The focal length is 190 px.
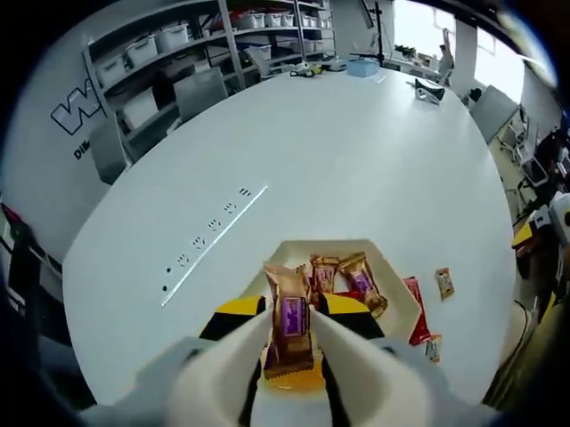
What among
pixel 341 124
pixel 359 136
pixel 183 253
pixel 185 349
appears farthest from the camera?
pixel 341 124

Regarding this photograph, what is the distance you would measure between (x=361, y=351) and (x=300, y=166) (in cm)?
34.7

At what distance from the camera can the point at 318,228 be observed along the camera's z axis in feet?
0.910

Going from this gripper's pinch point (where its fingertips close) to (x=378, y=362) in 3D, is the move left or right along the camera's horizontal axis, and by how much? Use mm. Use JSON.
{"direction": "right", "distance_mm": 31}

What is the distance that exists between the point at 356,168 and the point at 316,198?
112 mm

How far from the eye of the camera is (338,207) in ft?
0.967

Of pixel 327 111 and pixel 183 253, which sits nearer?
pixel 183 253

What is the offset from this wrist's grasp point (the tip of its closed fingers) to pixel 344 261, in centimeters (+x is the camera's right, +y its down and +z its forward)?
(7.2, 0.9, 10.0)

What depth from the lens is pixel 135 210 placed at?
14.63 inches

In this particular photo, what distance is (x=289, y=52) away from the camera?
2367mm

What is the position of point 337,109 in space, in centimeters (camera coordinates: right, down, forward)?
(15.2, -33.0, 52.1)

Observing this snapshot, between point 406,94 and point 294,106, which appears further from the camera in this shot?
point 406,94

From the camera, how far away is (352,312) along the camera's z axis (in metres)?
0.079

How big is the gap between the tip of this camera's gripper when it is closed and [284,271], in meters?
0.012

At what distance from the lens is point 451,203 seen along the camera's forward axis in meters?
0.265

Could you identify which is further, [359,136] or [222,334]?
[359,136]

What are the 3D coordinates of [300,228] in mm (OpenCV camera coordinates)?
(17, 22, 281)

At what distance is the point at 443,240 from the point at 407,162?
0.634 ft

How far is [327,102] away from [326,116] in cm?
13.1

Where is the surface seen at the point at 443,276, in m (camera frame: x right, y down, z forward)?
(0.220, 0.089, 0.189)

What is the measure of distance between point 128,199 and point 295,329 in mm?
582

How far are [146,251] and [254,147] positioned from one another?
0.341 m

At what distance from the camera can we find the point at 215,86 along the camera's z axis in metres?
1.235

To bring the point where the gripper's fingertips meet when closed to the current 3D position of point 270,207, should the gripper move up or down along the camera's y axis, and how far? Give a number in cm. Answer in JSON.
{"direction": "up", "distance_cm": 6.0}

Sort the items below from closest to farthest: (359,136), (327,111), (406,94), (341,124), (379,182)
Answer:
1. (379,182)
2. (359,136)
3. (341,124)
4. (327,111)
5. (406,94)

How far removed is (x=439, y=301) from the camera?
6.98 inches

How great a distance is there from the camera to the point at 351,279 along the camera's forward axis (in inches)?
8.14
